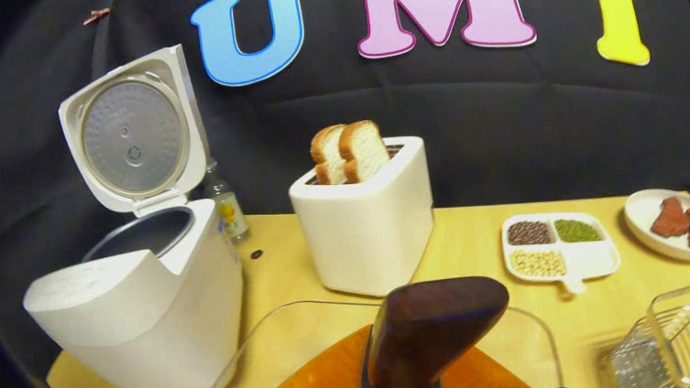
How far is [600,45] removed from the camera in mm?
358

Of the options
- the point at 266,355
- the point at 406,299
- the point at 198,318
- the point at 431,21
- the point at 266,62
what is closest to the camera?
the point at 406,299

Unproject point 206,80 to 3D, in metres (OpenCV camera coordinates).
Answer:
(-0.356, -0.312, 0.625)

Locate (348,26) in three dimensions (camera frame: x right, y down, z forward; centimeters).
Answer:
(-0.9, -38.6, 51.4)

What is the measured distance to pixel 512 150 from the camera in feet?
1.711

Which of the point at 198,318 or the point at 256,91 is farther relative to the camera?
the point at 256,91

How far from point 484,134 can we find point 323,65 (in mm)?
368

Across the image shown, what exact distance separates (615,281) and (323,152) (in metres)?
0.392

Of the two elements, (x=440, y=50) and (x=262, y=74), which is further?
(x=262, y=74)

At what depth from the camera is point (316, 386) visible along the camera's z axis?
0.083 metres

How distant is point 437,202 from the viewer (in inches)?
24.30

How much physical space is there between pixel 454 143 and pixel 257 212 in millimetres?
521

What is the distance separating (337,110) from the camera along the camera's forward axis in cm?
59.5

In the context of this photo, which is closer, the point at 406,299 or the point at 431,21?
the point at 406,299

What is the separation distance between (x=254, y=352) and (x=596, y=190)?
28.98 inches

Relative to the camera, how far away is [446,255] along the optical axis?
38.5 centimetres

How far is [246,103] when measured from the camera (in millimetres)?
636

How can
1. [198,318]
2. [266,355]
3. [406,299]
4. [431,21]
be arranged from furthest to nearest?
[431,21] > [266,355] > [198,318] > [406,299]

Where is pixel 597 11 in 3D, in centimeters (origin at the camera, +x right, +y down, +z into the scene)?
(50.2, -46.0, 32.2)

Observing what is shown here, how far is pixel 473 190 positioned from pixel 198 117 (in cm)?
53.7

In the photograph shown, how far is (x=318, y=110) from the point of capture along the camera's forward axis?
605 millimetres

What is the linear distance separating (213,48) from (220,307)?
0.628 m

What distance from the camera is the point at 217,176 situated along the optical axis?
543 mm
